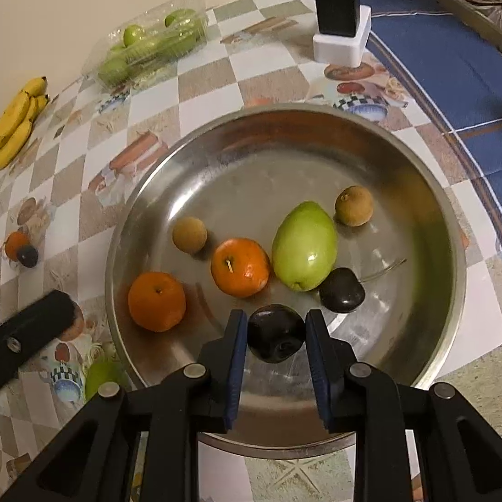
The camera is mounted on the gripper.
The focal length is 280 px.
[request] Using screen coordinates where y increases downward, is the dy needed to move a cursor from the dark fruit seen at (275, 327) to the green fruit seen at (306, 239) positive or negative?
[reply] Negative
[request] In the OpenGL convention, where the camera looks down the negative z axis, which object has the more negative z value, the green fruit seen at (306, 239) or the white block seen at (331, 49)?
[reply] The white block
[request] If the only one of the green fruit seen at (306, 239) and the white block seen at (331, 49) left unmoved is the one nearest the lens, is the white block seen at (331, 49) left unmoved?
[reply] No
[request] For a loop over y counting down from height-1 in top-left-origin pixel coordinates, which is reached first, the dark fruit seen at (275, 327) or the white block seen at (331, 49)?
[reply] The dark fruit
